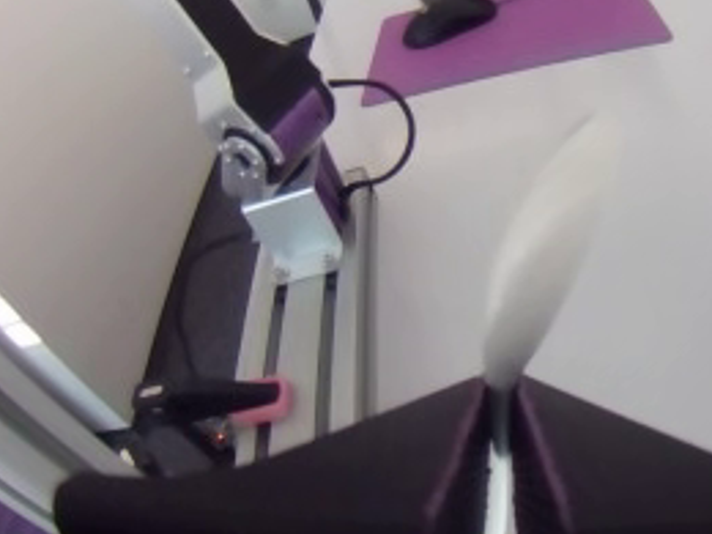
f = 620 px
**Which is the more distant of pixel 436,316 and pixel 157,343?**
pixel 157,343

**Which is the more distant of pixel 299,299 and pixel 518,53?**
pixel 518,53

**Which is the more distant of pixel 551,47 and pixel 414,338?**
pixel 551,47

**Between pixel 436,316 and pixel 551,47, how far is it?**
roughly 37.3 centimetres

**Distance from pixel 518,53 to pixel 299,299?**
roughly 39.3 centimetres

